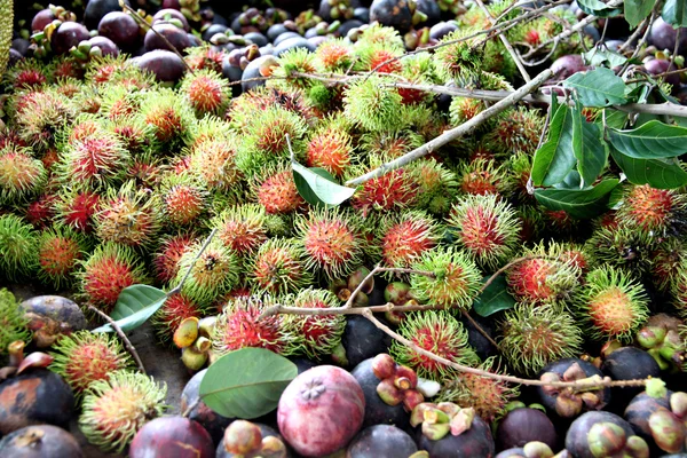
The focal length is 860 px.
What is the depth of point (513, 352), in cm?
61.9
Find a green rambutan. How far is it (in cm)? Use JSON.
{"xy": [435, 342], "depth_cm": 59.3}
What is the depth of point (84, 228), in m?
0.68
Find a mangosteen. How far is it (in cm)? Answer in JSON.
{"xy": [376, 402], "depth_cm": 57.1}
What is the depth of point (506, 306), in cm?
63.1
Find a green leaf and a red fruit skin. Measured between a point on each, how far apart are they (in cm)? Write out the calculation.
Green leaf: at (246, 383), depth ~ 55.7 cm
Red fruit skin: at (321, 410), depth ~ 53.6 cm
Offset across the image ~ 5.1 cm
Depth offset = 55.7 - 53.6 = 2.1 cm
Distance = sqrt(offset across the image**2 + depth offset**2) = sqrt(5.1**2 + 2.1**2) = 5.5 cm
